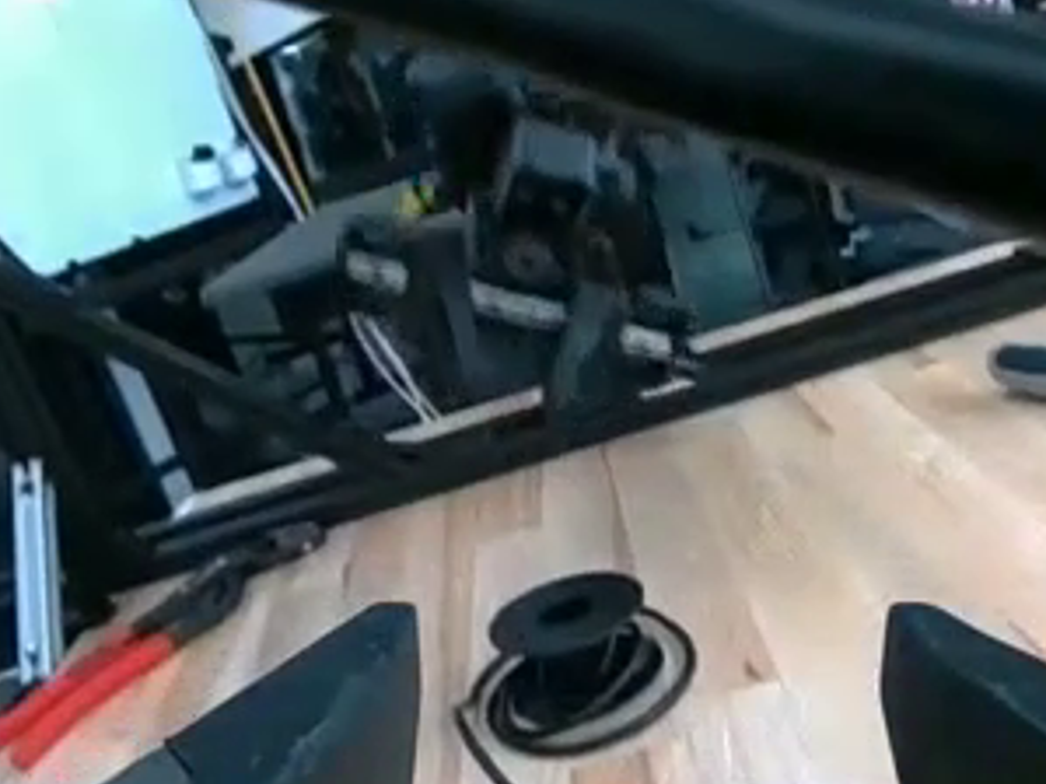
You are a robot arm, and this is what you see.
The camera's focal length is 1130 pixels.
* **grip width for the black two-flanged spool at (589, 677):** 9.1 centimetres
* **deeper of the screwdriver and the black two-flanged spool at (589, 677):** the screwdriver
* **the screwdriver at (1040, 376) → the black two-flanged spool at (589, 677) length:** 31.0 centimetres
